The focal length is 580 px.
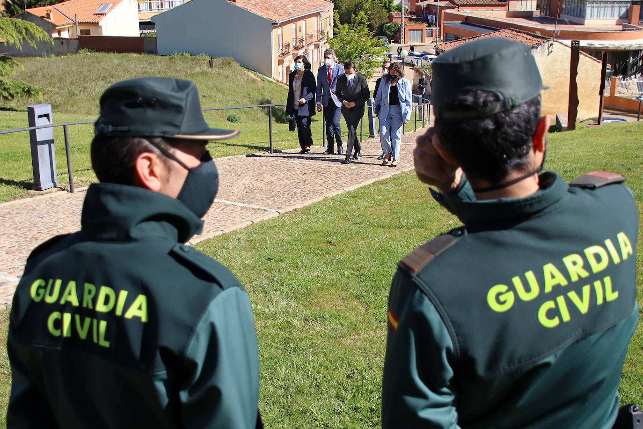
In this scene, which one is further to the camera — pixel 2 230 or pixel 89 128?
pixel 89 128

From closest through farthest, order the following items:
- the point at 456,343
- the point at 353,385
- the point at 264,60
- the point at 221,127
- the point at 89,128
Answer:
the point at 456,343, the point at 353,385, the point at 89,128, the point at 221,127, the point at 264,60

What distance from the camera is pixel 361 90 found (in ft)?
35.6

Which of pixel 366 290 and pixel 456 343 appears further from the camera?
pixel 366 290

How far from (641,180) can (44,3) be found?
66.1m

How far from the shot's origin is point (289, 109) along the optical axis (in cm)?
1262

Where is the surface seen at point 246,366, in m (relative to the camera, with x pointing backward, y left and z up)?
(-1.60, 0.21, -0.41)

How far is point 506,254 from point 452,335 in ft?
0.77

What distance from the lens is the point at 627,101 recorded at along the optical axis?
30.6 meters

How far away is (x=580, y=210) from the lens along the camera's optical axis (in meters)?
1.50

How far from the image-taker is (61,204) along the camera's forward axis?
782 centimetres

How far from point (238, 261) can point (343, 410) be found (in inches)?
96.7

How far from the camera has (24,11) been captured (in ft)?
178

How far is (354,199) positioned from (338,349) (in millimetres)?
4134

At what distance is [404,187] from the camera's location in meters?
8.53

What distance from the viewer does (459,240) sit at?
140cm

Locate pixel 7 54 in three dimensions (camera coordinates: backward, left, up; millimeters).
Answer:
(-49219, 26415, 13493)

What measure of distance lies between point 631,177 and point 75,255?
310 inches

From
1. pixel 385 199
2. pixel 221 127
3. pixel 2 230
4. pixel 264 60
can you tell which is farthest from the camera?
pixel 264 60

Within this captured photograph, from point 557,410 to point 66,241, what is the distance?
4.70ft

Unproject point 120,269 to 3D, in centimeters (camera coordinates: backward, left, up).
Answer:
(-153, 52, -14)

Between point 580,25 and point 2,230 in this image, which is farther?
point 580,25

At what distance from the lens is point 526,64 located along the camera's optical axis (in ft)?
4.81
